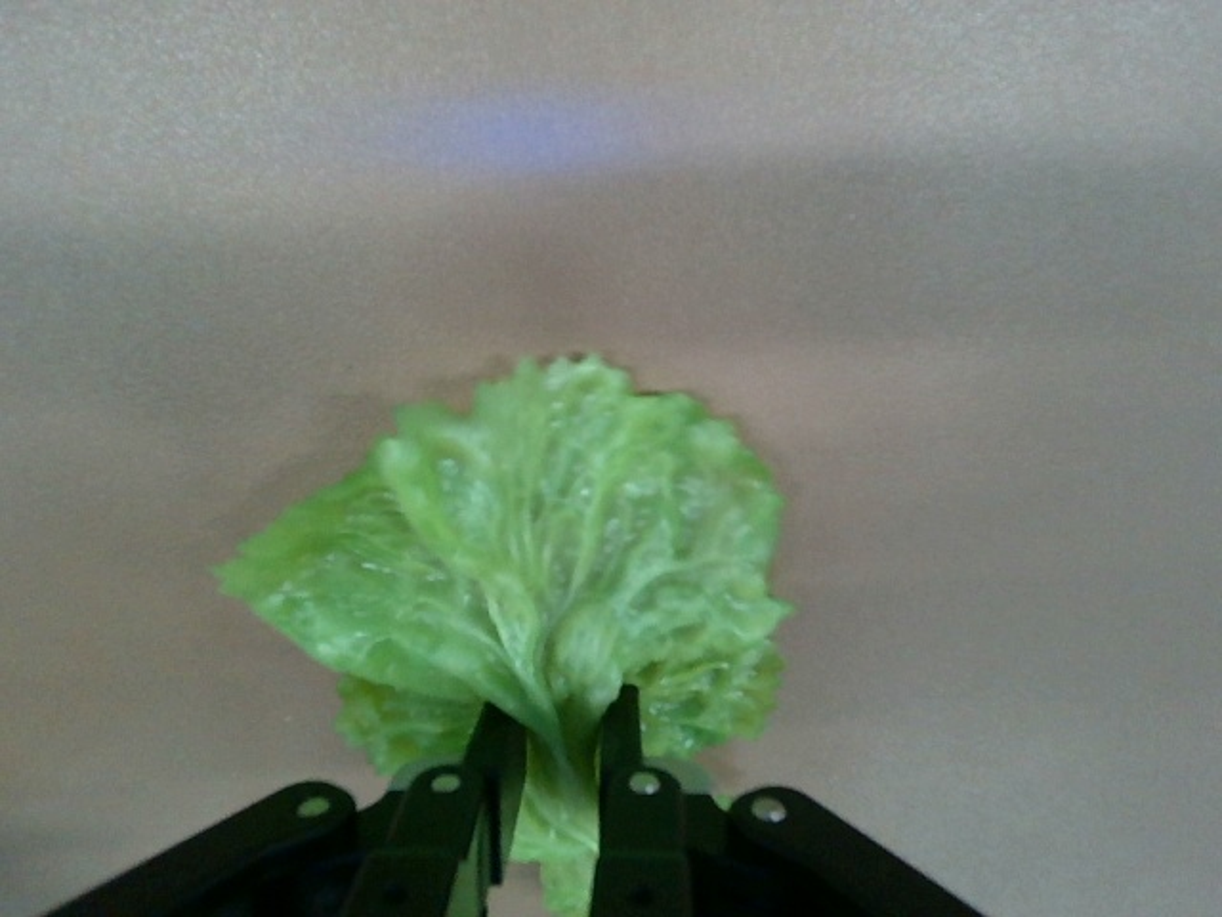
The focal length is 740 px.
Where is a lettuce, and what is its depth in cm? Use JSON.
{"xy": [531, 553], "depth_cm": 13.0}
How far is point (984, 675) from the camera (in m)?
0.170
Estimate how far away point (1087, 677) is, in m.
0.172
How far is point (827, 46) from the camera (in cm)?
11.8
